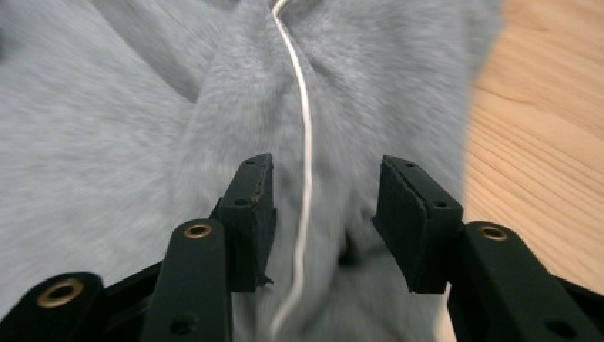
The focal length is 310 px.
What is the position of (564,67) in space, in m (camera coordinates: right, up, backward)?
(0.146, 0.057, -0.170)

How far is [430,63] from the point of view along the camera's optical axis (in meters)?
0.162

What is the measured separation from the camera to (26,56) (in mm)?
157

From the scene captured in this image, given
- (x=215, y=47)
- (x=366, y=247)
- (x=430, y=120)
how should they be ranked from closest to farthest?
(x=366, y=247)
(x=430, y=120)
(x=215, y=47)

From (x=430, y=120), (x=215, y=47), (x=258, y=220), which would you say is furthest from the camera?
(x=215, y=47)

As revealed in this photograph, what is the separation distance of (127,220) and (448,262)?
115mm

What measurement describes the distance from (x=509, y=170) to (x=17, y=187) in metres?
0.212

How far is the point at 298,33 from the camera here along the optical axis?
7.00 inches

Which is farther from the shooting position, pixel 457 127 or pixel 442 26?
pixel 442 26

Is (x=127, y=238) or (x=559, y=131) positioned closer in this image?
(x=127, y=238)

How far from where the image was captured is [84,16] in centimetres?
16.8

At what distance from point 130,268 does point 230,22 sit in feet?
0.454

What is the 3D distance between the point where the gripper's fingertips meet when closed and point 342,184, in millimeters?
14

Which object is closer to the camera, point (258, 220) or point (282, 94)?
point (258, 220)

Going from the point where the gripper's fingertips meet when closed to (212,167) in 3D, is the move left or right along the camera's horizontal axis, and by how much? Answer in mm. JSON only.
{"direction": "left", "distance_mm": 44}

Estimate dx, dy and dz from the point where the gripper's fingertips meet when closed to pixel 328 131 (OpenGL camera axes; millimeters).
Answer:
(3, 24, -29)

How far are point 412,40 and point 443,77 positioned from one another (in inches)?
1.10

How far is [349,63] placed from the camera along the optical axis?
16.8 centimetres

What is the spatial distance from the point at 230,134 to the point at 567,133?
0.163 meters

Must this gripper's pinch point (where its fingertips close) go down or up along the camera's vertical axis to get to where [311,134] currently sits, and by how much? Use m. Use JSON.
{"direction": "up", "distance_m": 0.023}

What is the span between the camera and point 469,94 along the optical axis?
15.7cm

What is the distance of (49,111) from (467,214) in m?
0.194

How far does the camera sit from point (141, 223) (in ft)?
0.398

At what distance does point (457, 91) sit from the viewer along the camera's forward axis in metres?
0.156

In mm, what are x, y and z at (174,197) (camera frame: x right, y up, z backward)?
(-46, -10, -112)

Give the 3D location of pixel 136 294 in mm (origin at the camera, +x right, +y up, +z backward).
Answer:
(-34, -26, -64)

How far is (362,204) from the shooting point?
11.8 cm
